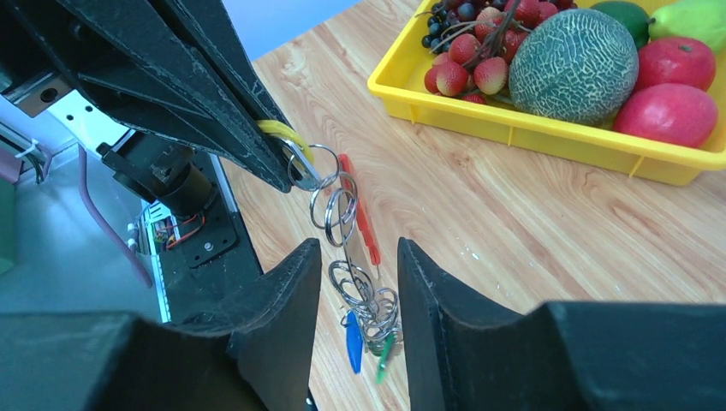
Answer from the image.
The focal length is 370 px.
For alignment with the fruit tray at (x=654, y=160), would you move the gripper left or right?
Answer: Right.
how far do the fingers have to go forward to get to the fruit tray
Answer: Approx. 17.3 cm.
